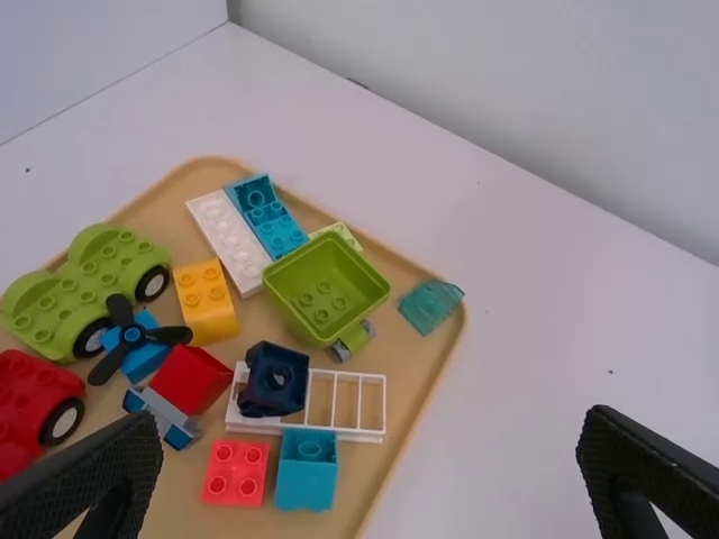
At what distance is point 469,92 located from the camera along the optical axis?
1.531 feet

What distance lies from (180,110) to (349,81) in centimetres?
20.4

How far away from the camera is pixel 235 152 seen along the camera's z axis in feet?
1.339

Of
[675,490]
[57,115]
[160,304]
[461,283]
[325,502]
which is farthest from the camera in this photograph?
[57,115]

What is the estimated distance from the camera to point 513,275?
379 millimetres

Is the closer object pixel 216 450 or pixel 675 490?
pixel 675 490

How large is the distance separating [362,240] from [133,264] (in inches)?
6.63

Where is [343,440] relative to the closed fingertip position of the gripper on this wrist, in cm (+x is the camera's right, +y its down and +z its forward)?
(-1.7, 7.1, 18.1)

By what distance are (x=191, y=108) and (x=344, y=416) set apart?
0.337 m

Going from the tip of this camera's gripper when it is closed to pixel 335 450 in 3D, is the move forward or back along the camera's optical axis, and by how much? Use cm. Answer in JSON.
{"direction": "forward", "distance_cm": 15.5}

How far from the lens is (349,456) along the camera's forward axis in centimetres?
27.2

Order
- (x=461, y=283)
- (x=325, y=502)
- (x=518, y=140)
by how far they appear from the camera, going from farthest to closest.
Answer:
(x=518, y=140) > (x=461, y=283) > (x=325, y=502)

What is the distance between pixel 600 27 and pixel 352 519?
426mm

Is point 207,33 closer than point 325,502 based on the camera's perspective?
No

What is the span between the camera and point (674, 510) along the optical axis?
2.64 inches

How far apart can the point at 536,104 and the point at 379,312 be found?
279 millimetres

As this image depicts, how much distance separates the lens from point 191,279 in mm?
296

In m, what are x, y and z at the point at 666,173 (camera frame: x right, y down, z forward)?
(0.288, -0.097, 0.421)

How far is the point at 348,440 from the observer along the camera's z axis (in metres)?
0.276

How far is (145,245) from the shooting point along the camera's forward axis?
299 mm

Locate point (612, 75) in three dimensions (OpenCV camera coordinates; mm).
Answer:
(219, -178, 390)

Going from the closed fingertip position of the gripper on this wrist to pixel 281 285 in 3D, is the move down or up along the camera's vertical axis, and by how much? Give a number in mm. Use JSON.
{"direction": "up", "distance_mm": 26}

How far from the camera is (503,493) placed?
0.911 ft

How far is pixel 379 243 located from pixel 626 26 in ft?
0.899

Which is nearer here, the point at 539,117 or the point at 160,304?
the point at 160,304

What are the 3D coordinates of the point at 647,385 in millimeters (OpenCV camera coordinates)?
(217, 87, 339)

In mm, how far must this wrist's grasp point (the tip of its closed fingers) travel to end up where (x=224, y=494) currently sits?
179
